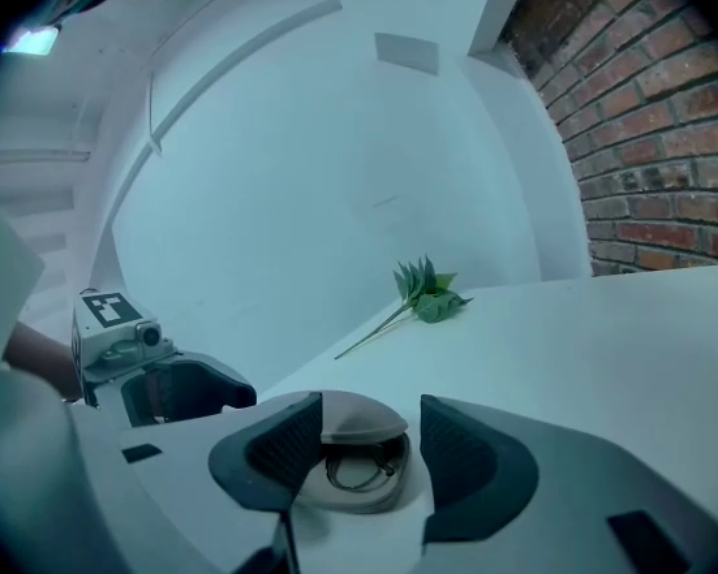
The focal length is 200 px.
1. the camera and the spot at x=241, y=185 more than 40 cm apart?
Yes.
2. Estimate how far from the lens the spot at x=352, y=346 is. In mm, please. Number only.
396
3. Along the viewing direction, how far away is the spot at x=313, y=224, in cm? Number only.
69.7
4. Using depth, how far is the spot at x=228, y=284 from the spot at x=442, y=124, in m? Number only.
1.081
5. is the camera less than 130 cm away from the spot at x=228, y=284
Yes.
